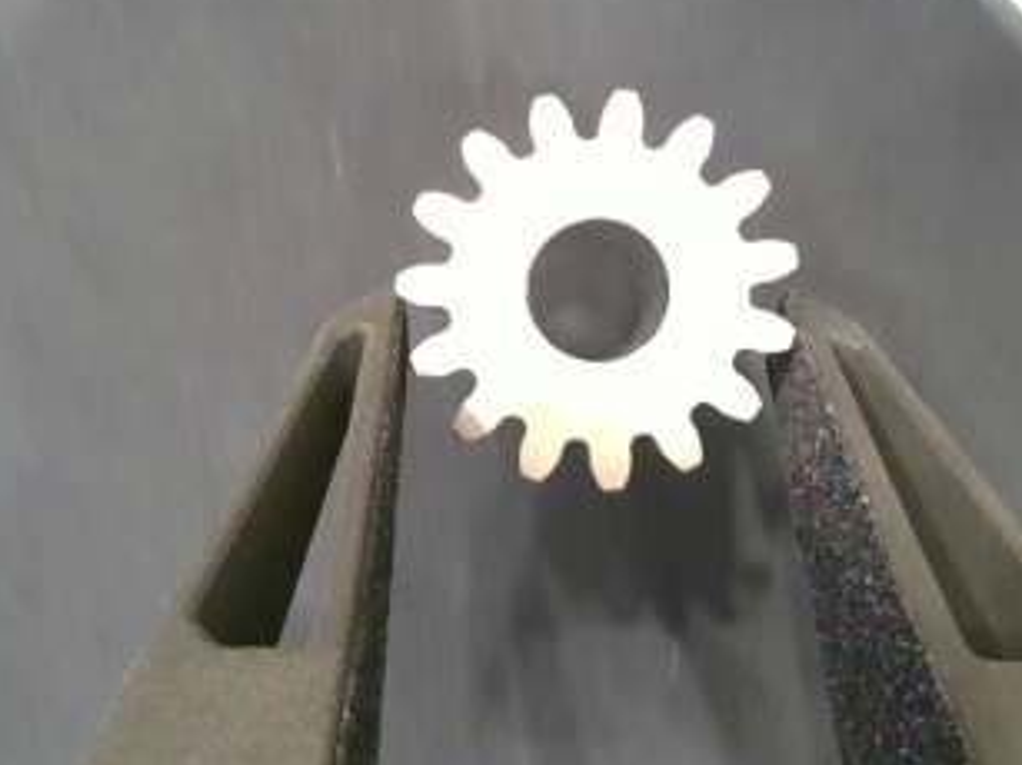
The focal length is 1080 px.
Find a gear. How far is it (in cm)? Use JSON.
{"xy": [604, 400], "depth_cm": 10.8}
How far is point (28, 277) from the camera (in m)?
0.171
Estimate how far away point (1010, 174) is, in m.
0.175
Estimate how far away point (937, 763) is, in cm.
7.5
